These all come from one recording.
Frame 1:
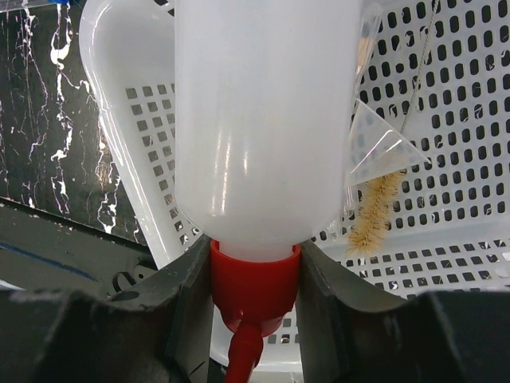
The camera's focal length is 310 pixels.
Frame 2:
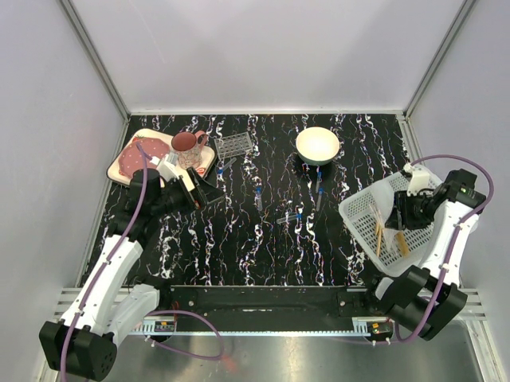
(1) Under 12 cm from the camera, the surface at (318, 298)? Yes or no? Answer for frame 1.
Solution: yes
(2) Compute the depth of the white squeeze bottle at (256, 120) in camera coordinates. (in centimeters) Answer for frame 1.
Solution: From the lens, the white squeeze bottle at (256, 120) is about 8.0 cm away.
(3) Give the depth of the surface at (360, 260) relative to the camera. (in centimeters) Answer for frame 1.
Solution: By my estimate, the surface at (360, 260) is 27.5 cm from the camera.
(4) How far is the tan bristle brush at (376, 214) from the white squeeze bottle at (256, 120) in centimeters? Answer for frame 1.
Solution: From the tan bristle brush at (376, 214) to the white squeeze bottle at (256, 120) it is 20.0 cm.
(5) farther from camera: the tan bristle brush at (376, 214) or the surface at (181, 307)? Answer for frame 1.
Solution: Of the tan bristle brush at (376, 214) and the surface at (181, 307), the one sitting further away is the tan bristle brush at (376, 214).
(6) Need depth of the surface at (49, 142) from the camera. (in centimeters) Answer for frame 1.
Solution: Looking through the camera, the surface at (49, 142) is about 33.5 cm away.
